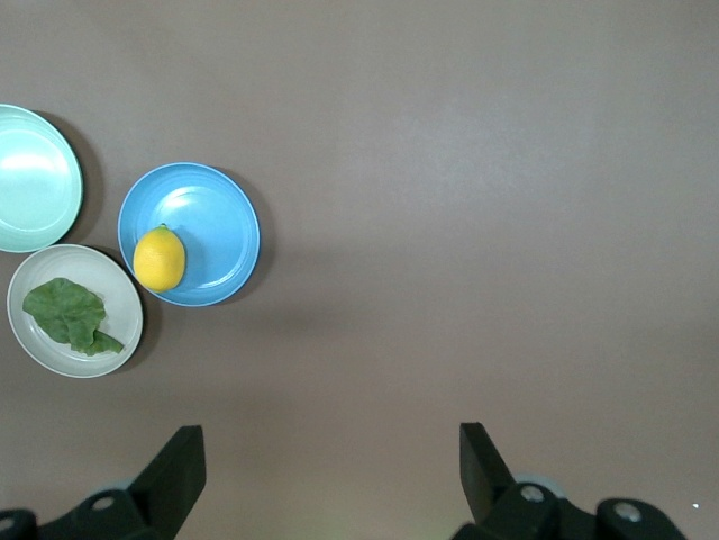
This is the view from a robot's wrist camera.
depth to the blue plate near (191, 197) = 0.61 m
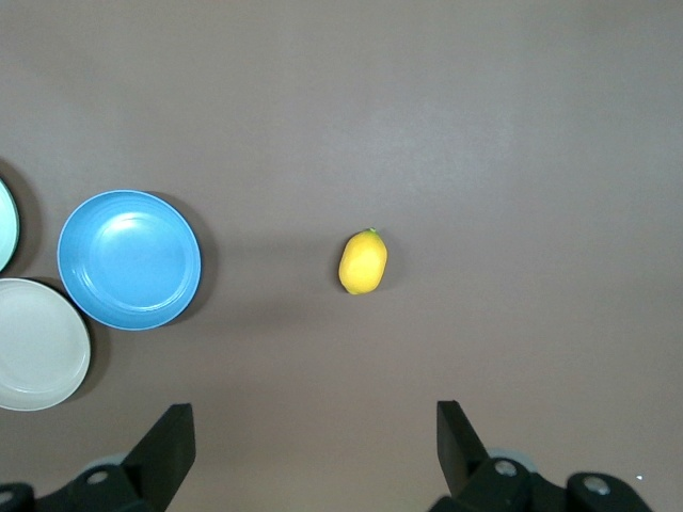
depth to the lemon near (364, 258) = 0.54 m
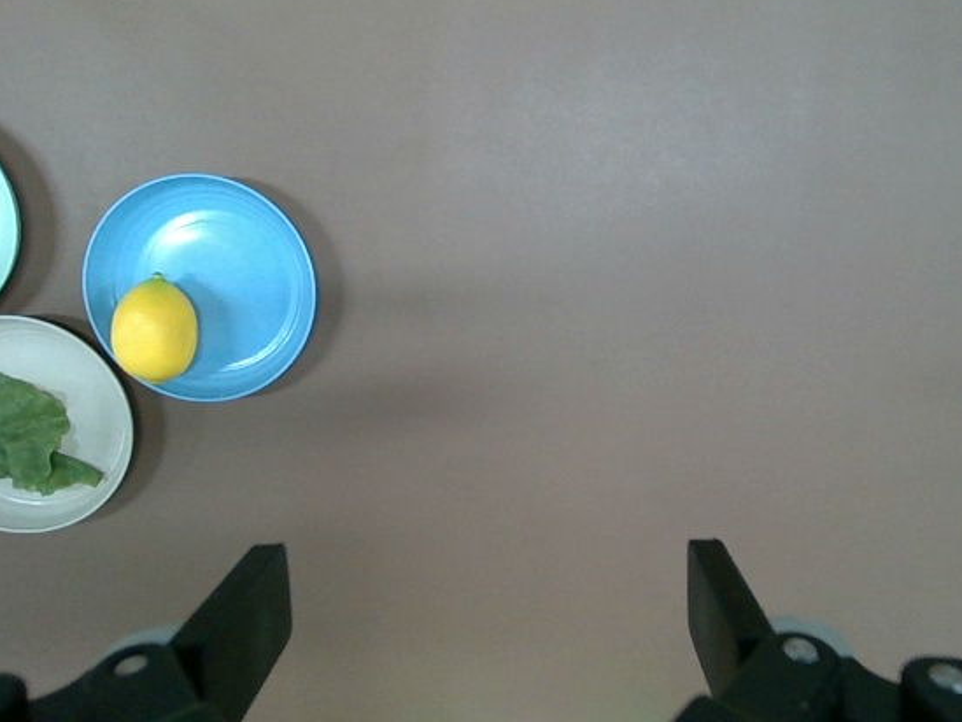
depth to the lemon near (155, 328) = 0.55 m
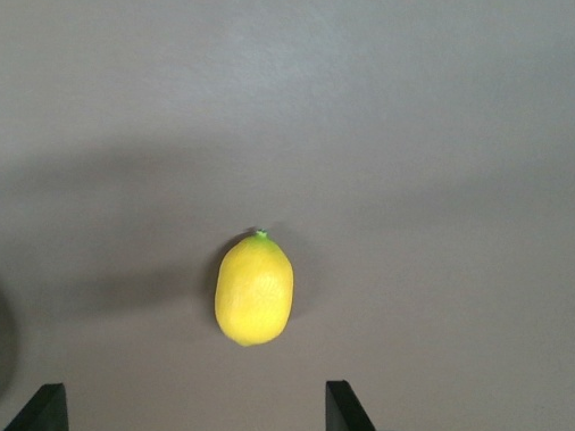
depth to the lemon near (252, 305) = 0.33 m
